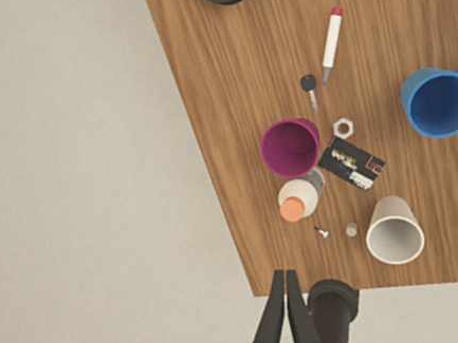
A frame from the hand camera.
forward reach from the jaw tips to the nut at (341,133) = 338 millimetres
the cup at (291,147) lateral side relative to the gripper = right
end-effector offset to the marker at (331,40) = right by 63 millimetres / up by 117 millimetres / forward by 342 millimetres
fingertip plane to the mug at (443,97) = 312 millimetres
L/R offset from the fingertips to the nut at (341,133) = right by 85 millimetres
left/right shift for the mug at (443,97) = right by 207 millimetres
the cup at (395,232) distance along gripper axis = 295 millimetres
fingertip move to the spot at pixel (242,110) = left by 60 millimetres / up by 20 millimetres / forward by 385 millimetres
